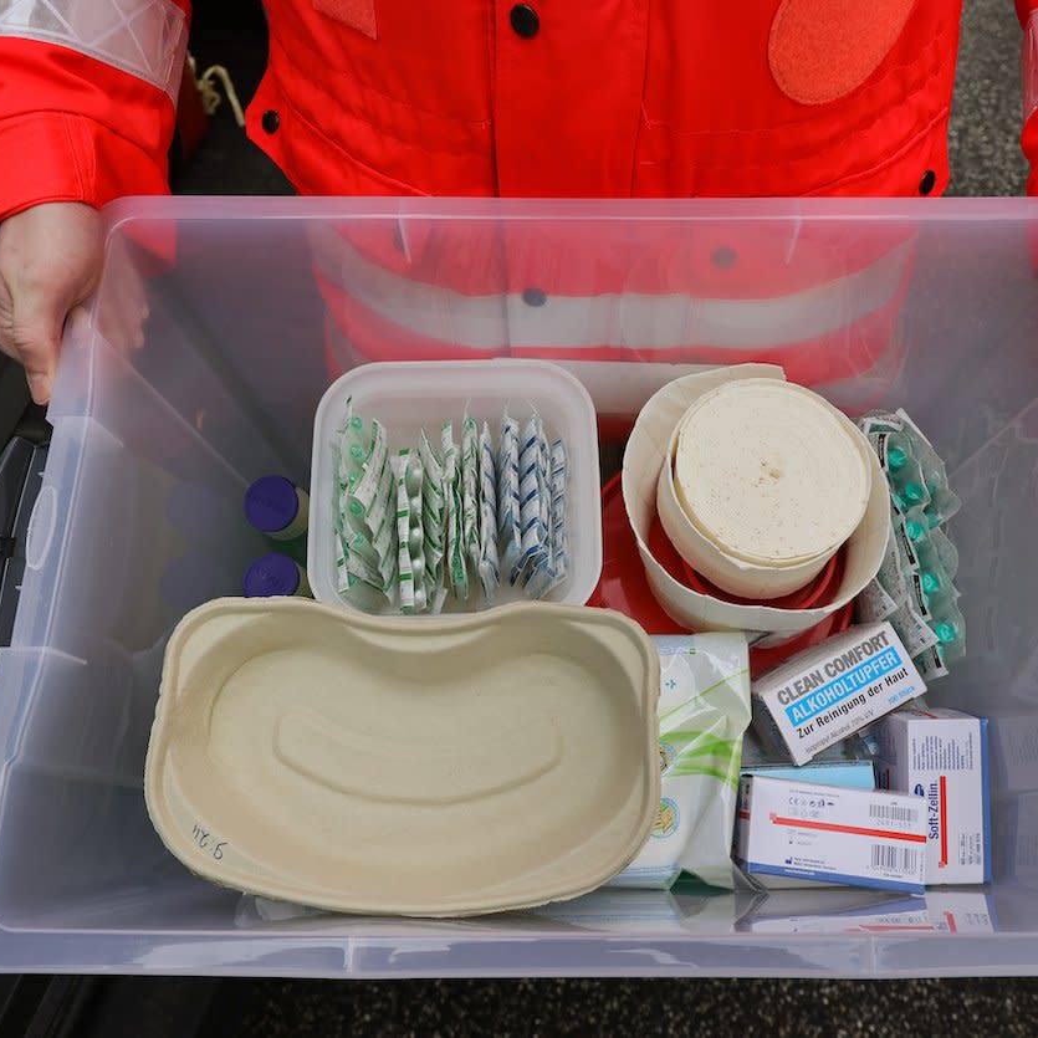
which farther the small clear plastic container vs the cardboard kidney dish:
The small clear plastic container.
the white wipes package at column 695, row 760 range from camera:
598 mm.
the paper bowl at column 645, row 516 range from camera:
635 mm.
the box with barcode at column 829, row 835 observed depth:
594 mm.
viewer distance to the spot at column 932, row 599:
660 mm.
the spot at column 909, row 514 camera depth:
667 mm.
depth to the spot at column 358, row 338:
674 mm.
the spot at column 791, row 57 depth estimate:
537 mm.
